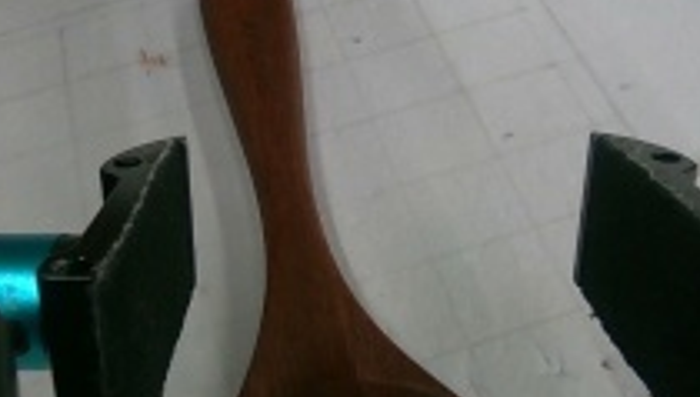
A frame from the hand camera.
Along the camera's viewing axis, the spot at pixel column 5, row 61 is 0.193 m out.
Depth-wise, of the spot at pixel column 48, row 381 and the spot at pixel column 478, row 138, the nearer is the spot at pixel column 48, row 381.
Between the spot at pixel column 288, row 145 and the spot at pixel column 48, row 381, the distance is 0.069 m.
